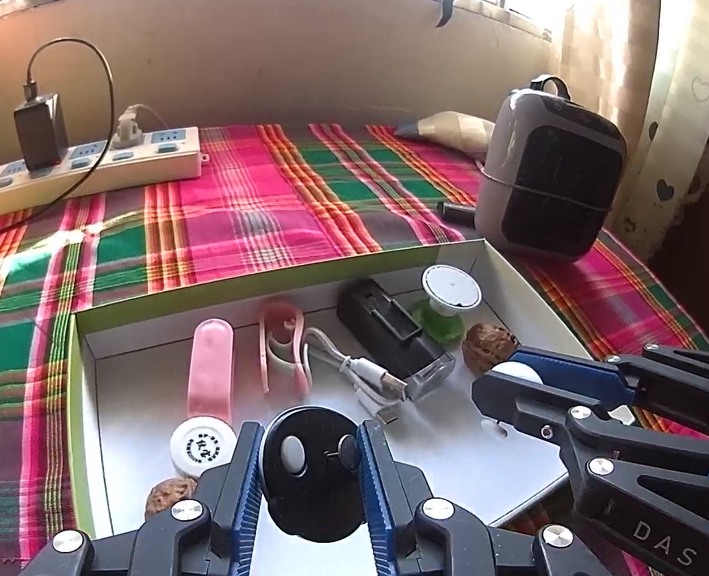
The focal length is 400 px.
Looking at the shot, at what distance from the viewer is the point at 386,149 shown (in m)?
0.45

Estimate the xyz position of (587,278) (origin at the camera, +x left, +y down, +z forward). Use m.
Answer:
(-0.209, -0.013, 0.317)

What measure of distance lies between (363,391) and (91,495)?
0.13 metres

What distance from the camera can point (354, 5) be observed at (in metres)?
0.44

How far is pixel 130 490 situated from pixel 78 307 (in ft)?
0.40

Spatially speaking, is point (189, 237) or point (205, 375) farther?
point (189, 237)

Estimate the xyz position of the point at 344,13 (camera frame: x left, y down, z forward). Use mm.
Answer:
(1, -370, 446)

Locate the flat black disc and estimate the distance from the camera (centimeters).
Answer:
(312, 484), 9.8 centimeters

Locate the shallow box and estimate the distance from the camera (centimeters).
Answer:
(85, 384), 14.2 centimeters

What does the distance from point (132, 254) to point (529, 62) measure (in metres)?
0.67

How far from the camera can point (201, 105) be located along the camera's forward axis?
461 mm

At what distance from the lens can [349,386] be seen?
189 mm

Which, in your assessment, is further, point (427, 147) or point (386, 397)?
point (427, 147)

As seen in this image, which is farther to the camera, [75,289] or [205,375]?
[75,289]

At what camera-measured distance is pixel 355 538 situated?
13.4 cm

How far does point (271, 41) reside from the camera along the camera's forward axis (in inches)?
17.47

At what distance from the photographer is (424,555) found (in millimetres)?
65

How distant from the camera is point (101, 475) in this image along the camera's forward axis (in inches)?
4.97

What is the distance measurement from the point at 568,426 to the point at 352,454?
0.227ft
